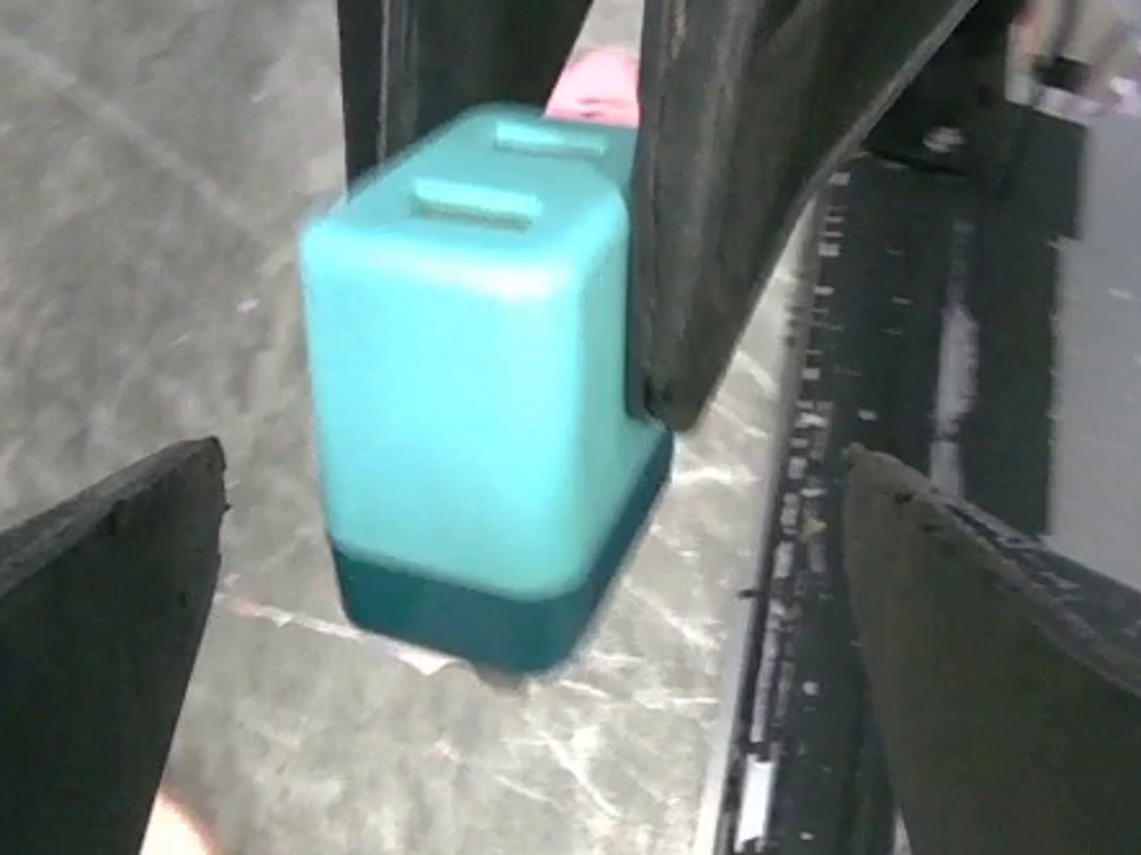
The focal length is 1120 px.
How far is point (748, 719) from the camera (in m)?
0.432
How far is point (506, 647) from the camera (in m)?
0.107
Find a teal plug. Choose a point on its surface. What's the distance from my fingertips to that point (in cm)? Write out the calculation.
Where the fingertips would meet: at (531, 467), depth ≈ 14.9 cm
Teal plug: at (493, 464), depth ≈ 9.7 cm
Forward = object depth − fingertip depth = 9.7 − 14.9 = -5.2 cm
Right of the fingertips ≈ -0.1 cm
Down from the fingertips ≈ -0.6 cm
Distance = √(forward² + right² + down²) = √((-5.2)² + (-0.1)² + (-0.6)²) = 5.2 cm
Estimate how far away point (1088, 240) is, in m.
0.530
